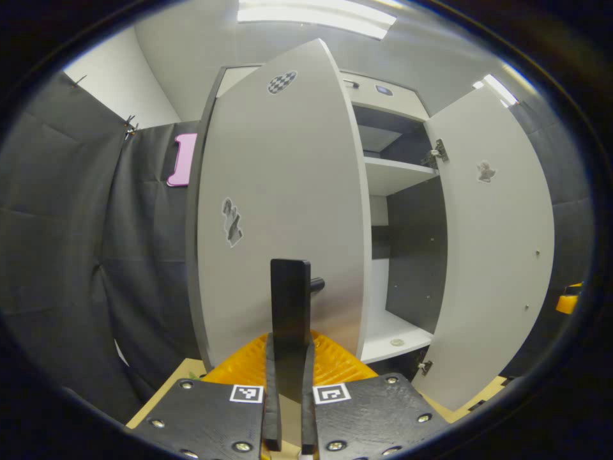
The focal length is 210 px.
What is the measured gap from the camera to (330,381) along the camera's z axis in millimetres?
54

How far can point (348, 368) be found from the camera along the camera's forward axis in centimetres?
6.2

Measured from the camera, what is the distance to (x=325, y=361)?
6.9cm

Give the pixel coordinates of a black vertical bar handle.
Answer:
(290,313)

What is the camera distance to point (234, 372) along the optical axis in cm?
5.9

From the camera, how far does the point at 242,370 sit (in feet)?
0.20
